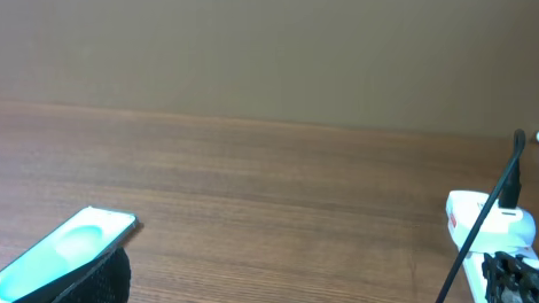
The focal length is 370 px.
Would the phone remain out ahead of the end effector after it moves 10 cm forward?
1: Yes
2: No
1

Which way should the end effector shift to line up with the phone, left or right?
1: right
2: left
2

